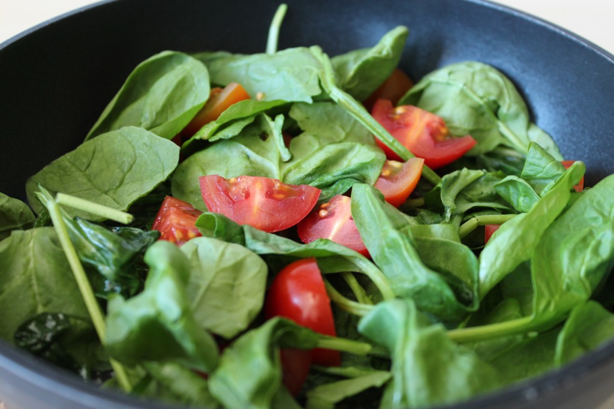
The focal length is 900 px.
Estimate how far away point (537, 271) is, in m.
0.286
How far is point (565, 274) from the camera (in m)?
0.288
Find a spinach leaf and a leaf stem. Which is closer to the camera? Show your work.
Spinach leaf: pixel (479, 107), depth ≈ 39.4 cm
Leaf stem: pixel (81, 280), depth ≈ 28.4 cm
Comparison: 28.4 < 39.4
Closer to the camera: leaf stem
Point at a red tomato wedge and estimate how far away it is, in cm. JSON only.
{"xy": [259, 201], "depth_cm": 32.6}
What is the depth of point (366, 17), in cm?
42.0
